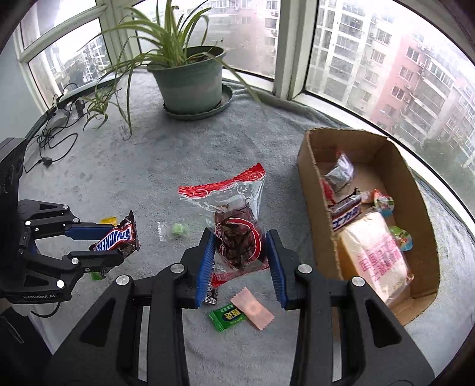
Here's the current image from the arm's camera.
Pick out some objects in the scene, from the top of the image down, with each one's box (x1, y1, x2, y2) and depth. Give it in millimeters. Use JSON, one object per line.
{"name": "green plant pot", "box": [147, 46, 226, 114], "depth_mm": 277}
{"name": "green plant saucer", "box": [163, 84, 233, 121], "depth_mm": 370}
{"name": "colorful wrapped candy", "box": [373, 189, 395, 217], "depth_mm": 199}
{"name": "white bread package", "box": [336, 212, 414, 305], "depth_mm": 148}
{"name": "pink candy packet", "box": [231, 287, 274, 330], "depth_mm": 163}
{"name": "green candy wrapper", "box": [208, 304, 247, 332], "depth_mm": 155}

